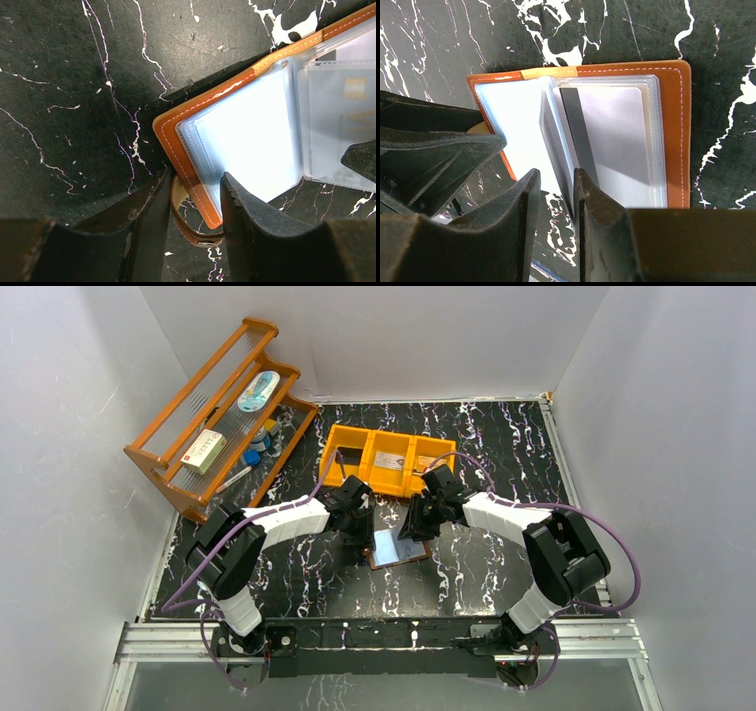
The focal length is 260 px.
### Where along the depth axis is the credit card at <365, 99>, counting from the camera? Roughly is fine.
0.12 metres

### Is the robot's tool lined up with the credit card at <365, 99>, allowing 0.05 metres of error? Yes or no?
No

